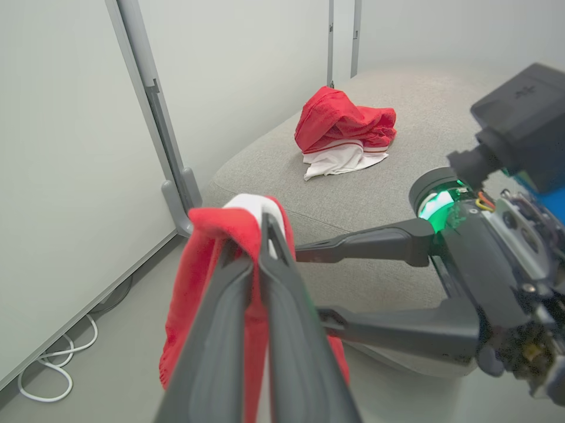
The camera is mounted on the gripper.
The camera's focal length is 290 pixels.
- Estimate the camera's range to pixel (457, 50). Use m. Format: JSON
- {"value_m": 1.168}
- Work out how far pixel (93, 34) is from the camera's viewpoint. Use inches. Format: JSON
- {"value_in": 20.5}
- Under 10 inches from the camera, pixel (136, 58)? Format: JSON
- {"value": false}
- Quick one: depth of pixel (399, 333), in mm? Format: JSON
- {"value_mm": 122}
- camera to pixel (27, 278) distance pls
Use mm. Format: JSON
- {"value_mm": 531}
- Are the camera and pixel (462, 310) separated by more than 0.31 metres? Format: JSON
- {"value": false}
